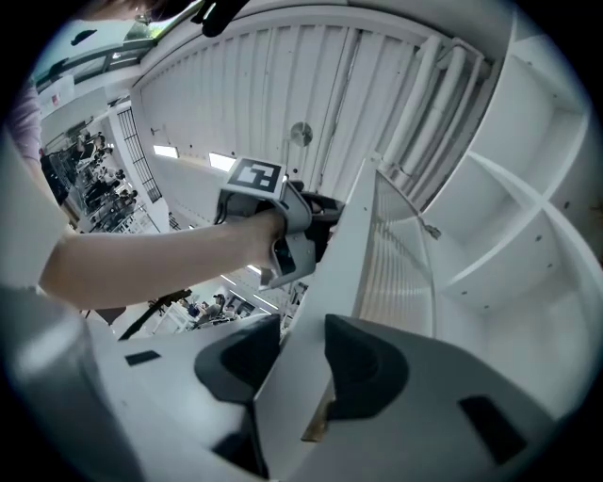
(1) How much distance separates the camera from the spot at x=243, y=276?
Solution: Maybe 213.5 in.
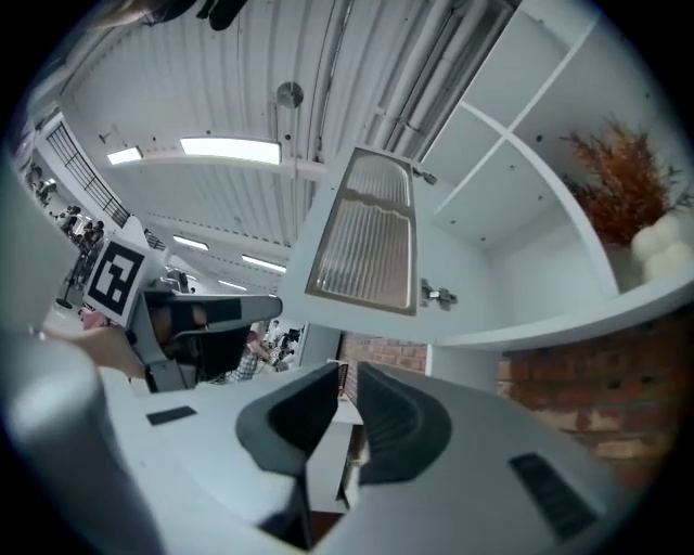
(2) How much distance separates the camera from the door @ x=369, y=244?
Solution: Maybe 13.2 in.
